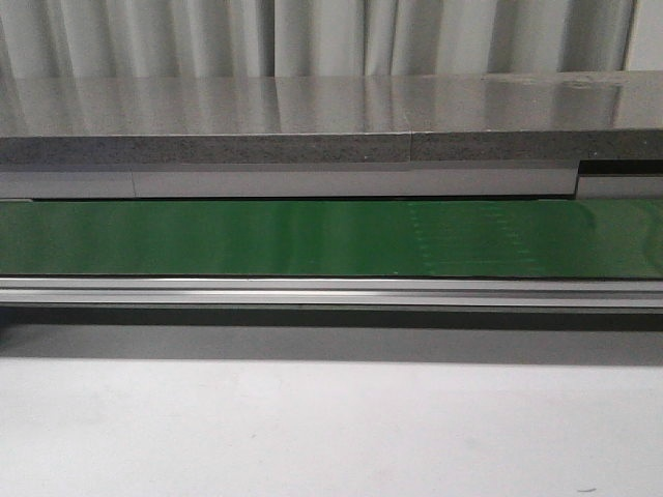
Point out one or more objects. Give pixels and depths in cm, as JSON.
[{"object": "white pleated curtain", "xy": [39, 38], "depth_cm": 127.2}, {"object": "aluminium conveyor side rail", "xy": [261, 292], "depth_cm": 36.7}, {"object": "green conveyor belt", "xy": [529, 238], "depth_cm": 40.4}, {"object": "grey stone counter", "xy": [616, 116], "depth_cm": 119.8}]
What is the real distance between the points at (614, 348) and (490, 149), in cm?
32.9
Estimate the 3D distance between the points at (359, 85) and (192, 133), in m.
0.68
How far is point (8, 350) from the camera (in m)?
0.40
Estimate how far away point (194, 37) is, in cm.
121.9
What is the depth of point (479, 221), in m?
0.44
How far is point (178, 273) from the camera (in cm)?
36.3
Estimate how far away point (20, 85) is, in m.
1.28
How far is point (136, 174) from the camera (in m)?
0.69
